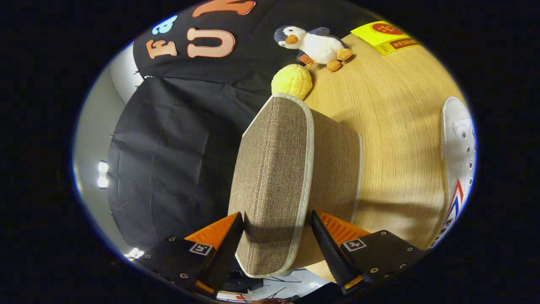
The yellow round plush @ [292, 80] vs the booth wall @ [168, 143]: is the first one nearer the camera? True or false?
true
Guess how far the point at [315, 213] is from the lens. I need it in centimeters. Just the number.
13.6
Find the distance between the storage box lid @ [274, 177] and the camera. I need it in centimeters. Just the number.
12.1
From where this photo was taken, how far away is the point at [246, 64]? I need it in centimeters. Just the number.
65.1
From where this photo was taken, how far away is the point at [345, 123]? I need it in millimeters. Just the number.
263
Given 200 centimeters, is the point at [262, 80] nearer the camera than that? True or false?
true
